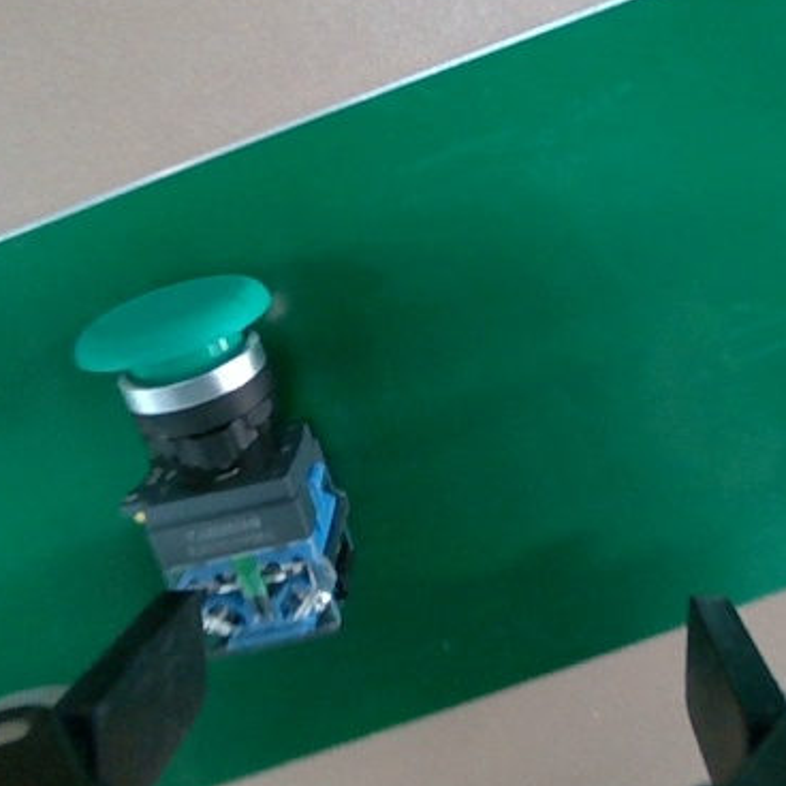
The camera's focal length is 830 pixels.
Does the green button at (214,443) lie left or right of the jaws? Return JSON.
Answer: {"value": "left"}
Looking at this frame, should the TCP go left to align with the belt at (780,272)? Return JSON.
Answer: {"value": false}
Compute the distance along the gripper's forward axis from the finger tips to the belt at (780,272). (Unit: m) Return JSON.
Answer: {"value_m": 0.036}
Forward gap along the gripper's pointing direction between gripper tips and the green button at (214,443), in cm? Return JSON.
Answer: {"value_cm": 1.2}
